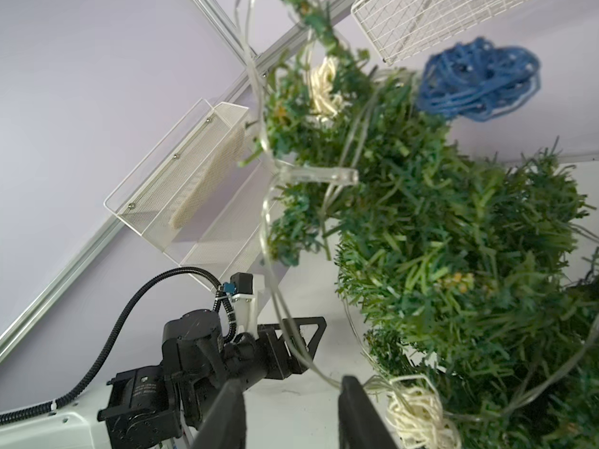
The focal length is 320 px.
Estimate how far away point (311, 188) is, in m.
0.117
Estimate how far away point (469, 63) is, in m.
0.094
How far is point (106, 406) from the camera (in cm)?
36.9
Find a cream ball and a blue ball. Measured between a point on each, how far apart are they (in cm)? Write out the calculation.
Cream ball: at (419, 418), depth ≈ 16.5 cm
Blue ball: at (480, 81), depth ≈ 9.3 cm
Gap across the image ≈ 13.5 cm
Depth gap = 16.5 − 9.3 = 7.2 cm
Total distance = √(gap across the image² + depth gap²) = √(13.5² + 7.2²) = 15.3 cm
